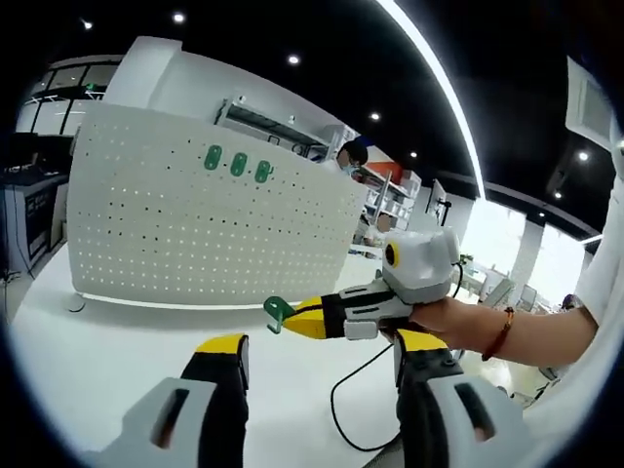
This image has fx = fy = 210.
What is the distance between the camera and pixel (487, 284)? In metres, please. 3.688 m
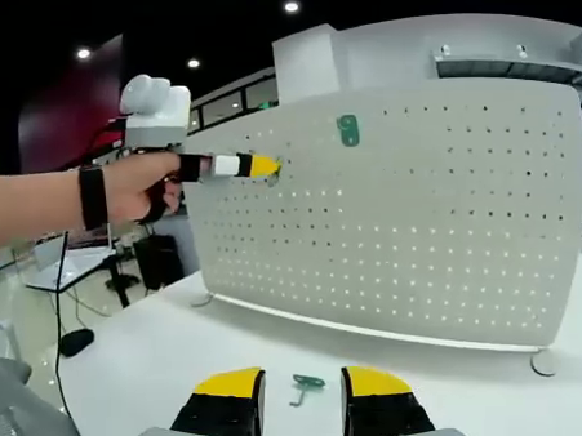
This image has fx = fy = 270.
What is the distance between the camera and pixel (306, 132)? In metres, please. 0.384 m
